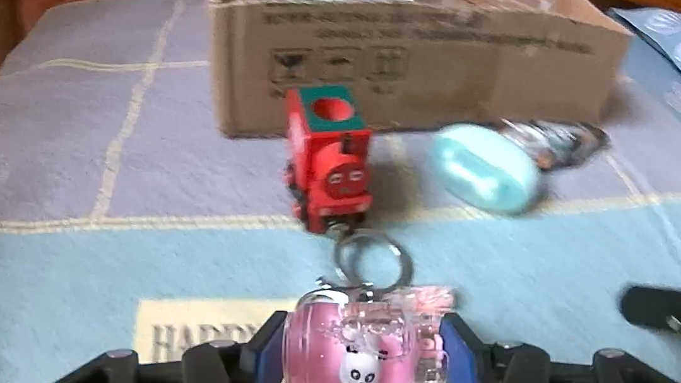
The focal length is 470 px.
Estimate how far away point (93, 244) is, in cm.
18.3
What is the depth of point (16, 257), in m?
0.169
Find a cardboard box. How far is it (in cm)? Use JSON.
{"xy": [416, 65], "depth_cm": 23.6}
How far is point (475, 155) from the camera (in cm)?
22.6
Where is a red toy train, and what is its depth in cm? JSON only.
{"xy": [329, 135], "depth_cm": 18.0}
